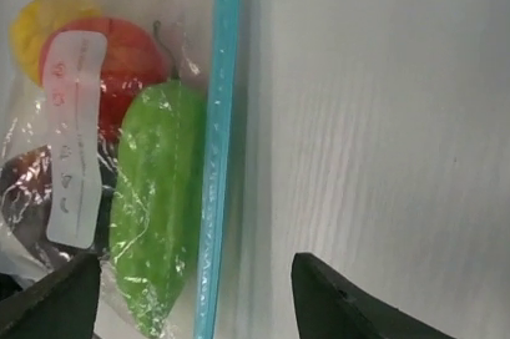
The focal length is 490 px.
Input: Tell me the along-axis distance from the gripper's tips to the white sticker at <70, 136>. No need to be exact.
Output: 10 centimeters
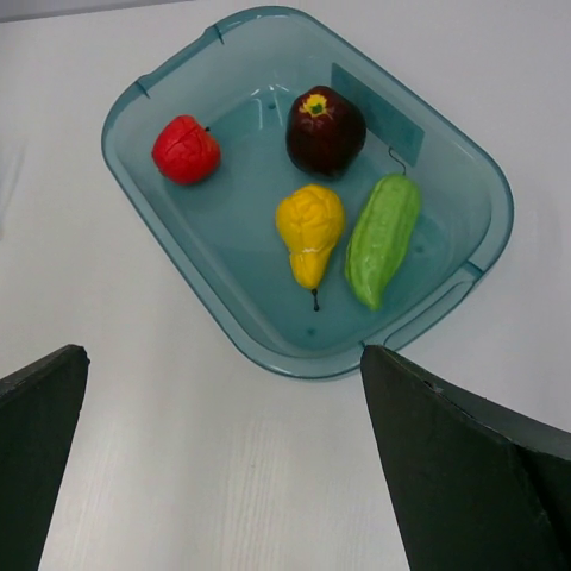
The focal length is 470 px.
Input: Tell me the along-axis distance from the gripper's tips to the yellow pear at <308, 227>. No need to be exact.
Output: 22 centimeters
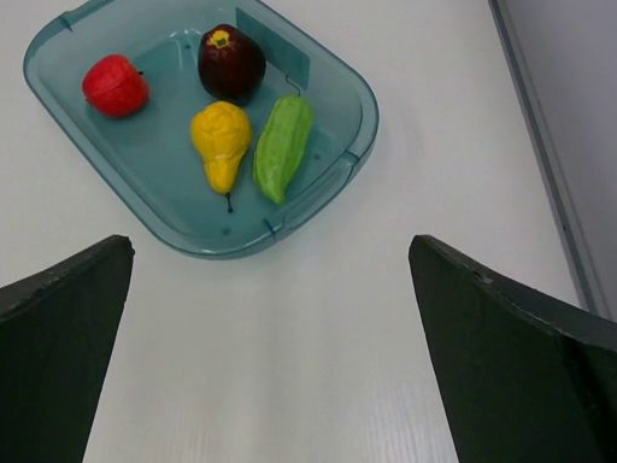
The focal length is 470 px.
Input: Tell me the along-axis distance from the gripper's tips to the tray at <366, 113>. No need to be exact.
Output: 25 centimeters
